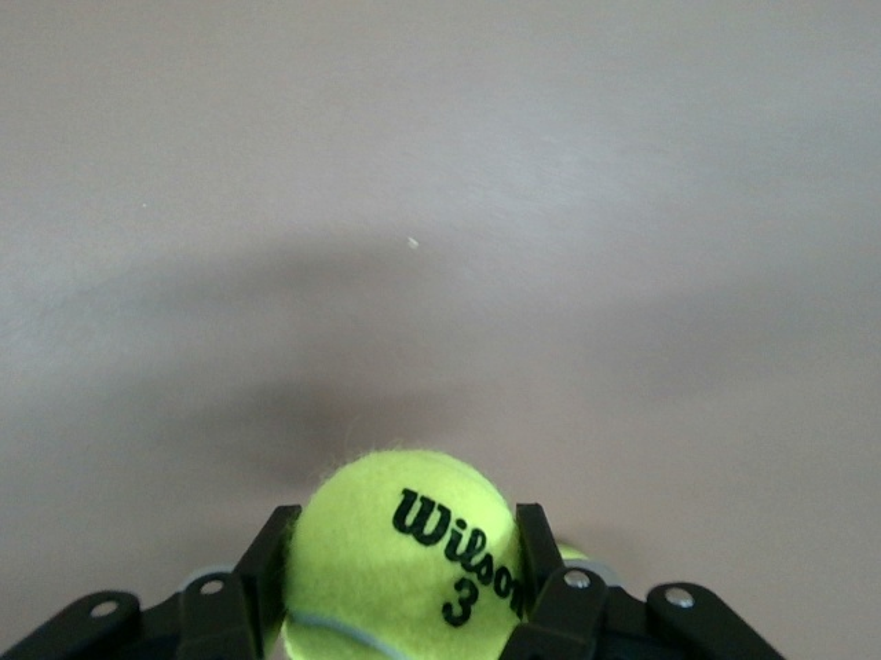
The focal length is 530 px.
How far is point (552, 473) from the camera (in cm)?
33.8
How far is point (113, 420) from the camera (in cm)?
31.5
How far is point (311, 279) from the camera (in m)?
0.31
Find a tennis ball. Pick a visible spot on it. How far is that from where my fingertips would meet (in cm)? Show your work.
Where the fingertips would meet: at (408, 525), depth ≈ 16.4 cm
Tennis ball: at (405, 549), depth ≈ 12.2 cm
Ahead = object depth - fingertip depth = 12.2 - 16.4 = -4.2 cm
Right of the fingertips ≈ 0.2 cm
Down from the fingertips ≈ -1.0 cm
Distance = √(ahead² + right² + down²) = √((-4.2)² + 0.2² + (-1.0)²) = 4.3 cm
